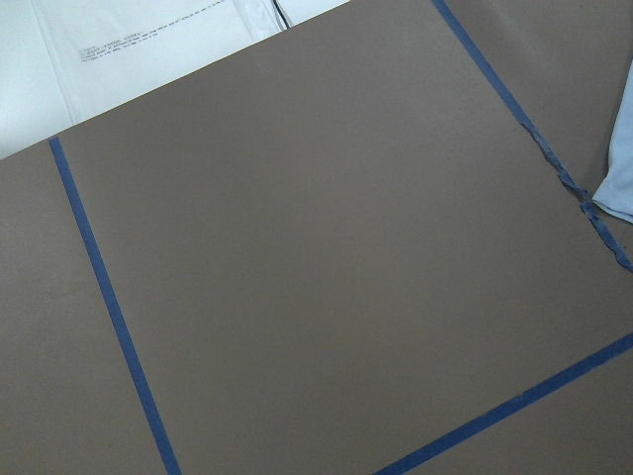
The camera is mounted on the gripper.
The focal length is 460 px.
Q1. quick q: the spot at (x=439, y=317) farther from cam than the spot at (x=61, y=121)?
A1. No.

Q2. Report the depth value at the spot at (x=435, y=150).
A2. 0.419 m.

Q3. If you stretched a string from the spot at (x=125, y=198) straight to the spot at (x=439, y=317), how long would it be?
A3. 0.298 m.

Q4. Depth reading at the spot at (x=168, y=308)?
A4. 0.393 m.

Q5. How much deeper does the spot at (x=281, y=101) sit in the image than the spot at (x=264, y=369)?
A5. 0.065 m.

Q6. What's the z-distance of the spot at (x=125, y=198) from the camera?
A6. 0.422 m.

